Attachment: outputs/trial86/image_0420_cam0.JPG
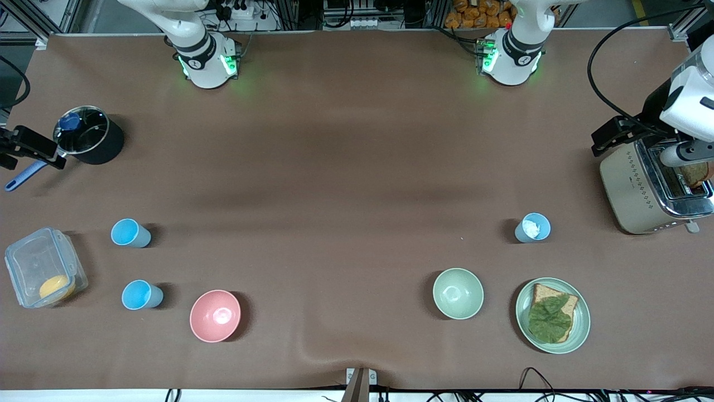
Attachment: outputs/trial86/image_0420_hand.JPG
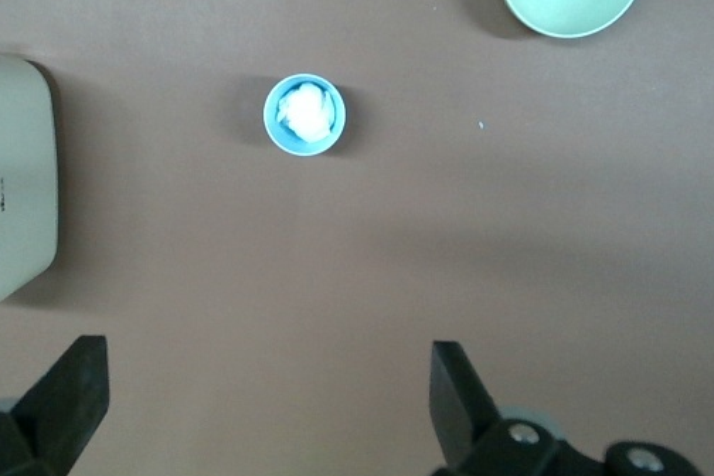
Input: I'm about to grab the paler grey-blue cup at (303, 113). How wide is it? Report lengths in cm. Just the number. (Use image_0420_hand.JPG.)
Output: 8.0
